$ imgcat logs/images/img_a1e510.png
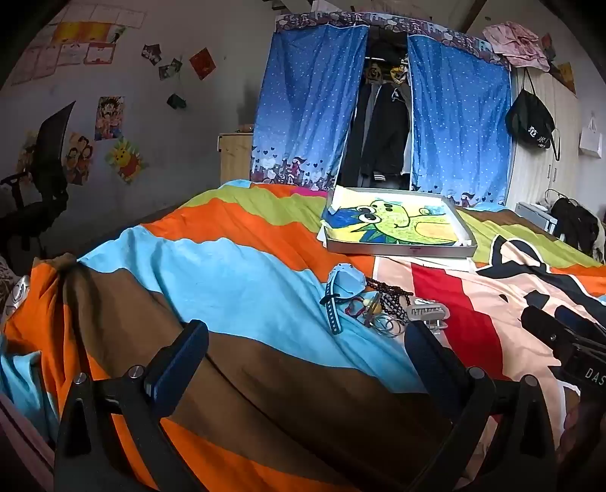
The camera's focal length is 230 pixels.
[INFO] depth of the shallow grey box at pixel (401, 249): 45 cm
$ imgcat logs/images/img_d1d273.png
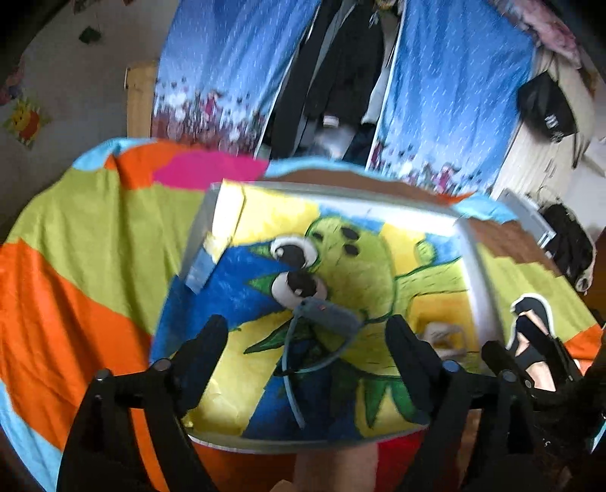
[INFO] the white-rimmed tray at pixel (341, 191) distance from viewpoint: 27 cm
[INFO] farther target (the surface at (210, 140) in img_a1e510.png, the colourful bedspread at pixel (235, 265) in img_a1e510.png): the surface at (210, 140) in img_a1e510.png
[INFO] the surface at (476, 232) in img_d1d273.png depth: 36 cm
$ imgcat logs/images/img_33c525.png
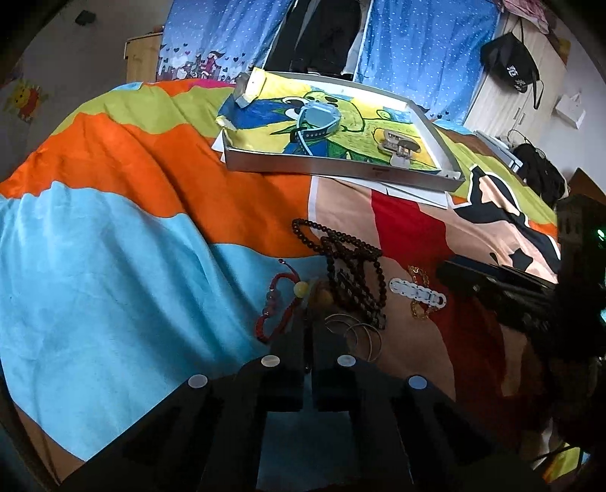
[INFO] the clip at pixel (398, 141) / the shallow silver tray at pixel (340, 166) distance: 11 cm
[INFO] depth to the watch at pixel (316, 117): 28 cm
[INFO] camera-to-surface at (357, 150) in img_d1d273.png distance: 111 cm
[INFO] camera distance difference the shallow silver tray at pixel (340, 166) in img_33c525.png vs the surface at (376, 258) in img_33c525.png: 5 cm
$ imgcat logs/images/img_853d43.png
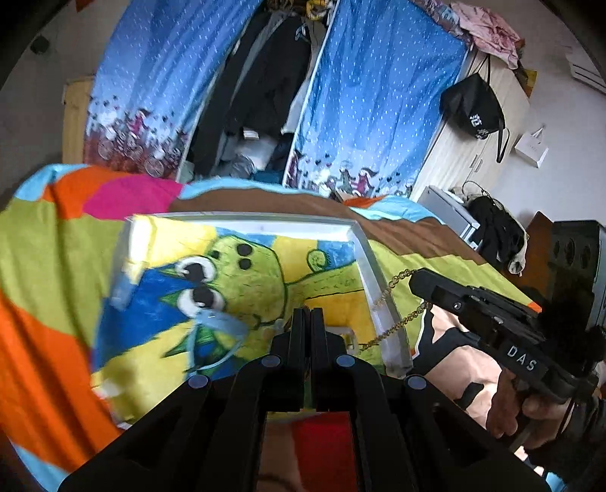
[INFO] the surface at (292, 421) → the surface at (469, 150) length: 150 cm
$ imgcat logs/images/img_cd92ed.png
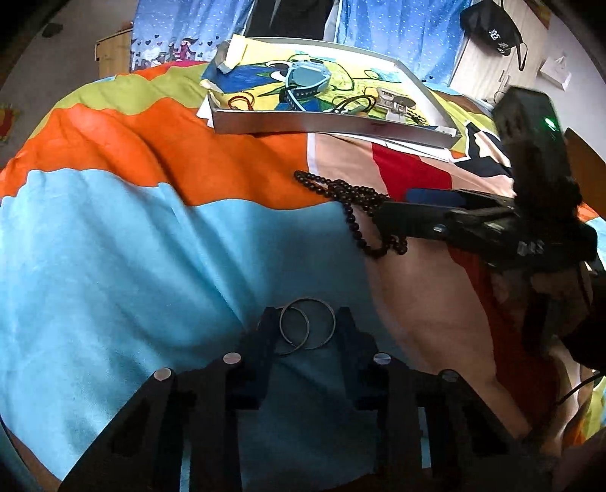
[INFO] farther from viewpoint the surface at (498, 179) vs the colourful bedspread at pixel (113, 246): the surface at (498, 179)
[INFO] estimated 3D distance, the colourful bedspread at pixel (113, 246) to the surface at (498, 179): 57 cm
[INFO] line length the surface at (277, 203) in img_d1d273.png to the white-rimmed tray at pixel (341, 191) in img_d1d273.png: 8 cm
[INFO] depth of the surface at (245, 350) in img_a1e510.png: 21 cm
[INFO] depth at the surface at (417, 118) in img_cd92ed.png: 29 cm
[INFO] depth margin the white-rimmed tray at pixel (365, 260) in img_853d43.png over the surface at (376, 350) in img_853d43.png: 6 cm
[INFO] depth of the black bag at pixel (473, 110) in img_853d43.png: 72 cm
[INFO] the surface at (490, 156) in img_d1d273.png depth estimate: 71 cm
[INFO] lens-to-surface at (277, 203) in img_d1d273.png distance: 26 cm
